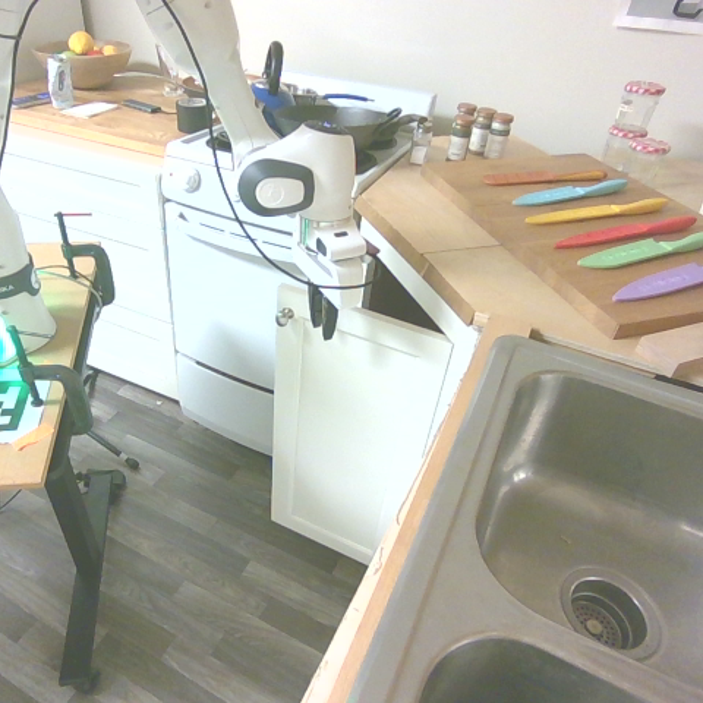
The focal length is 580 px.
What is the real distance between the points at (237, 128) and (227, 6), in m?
0.197
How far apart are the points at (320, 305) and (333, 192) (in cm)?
22.6
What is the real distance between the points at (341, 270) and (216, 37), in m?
0.347
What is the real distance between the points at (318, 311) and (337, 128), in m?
0.315
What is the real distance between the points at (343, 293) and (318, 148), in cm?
21.0
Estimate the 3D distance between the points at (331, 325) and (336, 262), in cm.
15.6
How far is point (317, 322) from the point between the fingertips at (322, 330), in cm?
1.8
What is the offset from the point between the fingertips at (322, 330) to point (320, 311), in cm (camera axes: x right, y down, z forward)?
-0.5, -3.3, -0.3
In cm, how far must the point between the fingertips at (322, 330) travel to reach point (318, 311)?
3.5
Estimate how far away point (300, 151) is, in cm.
81.3
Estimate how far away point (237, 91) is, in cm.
84.8
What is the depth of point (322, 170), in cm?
82.4
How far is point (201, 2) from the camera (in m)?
0.680
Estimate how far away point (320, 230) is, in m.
0.869
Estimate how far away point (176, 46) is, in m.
0.711
